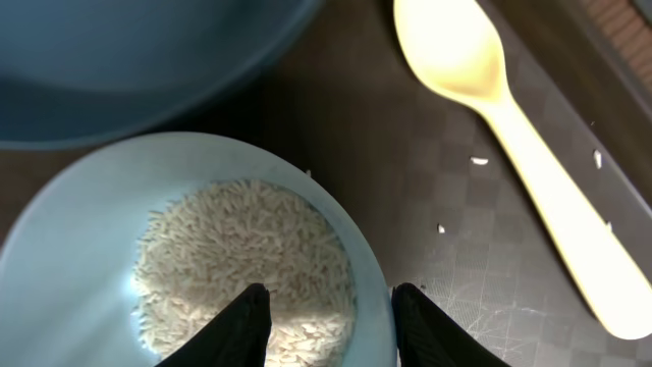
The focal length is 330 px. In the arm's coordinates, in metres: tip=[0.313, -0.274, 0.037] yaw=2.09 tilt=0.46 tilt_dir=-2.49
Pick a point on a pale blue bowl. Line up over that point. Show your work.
Pale blue bowl: at (68, 327)
Spot straight below the gripper: (330, 275)
Error right in the image ≈ -0.091 m
Error up in the image ≈ -0.017 m
Image right, in the arm's axes = (cos(yaw), sin(yaw)) = (cos(2.09), sin(2.09)) = (-0.496, 0.868)
Image up, in the arm's axes = (-sin(yaw), cos(yaw)) = (-0.868, -0.496)
Move = error right · image right + error up · image up = -0.091 · (-0.496, 0.868) + (-0.017) · (-0.868, -0.496) = (0.060, -0.071) m
Target = tip + move = (0.313, -0.274) + (0.060, -0.071) = (0.373, -0.345) m
Distance to move = √(0.060² + (-0.071)²) = 0.093 m
Already lined up (within 0.02 m)? 0.093 ≥ 0.02, so no
